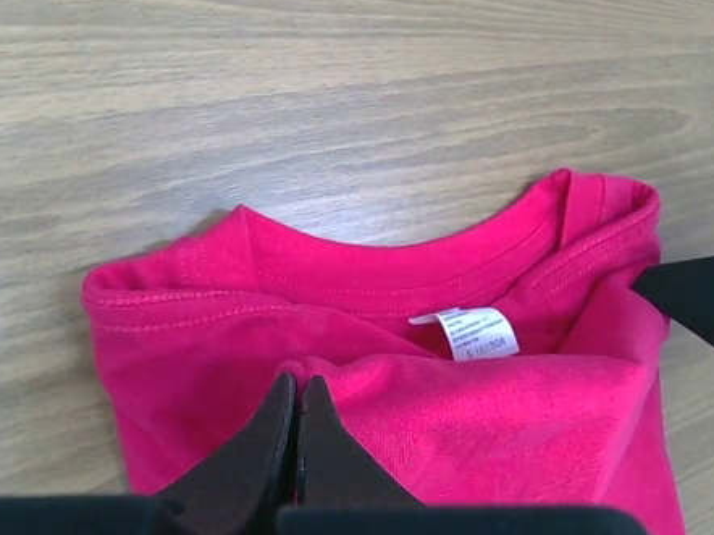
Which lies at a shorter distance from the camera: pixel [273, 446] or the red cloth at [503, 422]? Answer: pixel [273, 446]
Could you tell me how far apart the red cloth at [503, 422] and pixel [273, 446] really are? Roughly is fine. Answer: ~0.11 m
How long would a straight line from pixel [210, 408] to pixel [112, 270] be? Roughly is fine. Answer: ~0.05 m
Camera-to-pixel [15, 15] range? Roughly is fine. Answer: ~0.19 m
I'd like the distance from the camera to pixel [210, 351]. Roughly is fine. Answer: ~0.19 m
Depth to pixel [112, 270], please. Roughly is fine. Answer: ~0.19 m
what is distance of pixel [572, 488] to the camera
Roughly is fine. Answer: ~0.21 m
